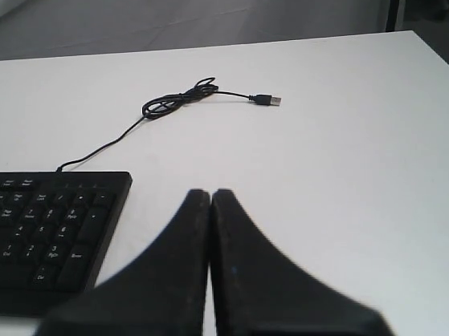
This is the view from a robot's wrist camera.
gap fingertips the keyboard at (x=30, y=233) (mm) = 256
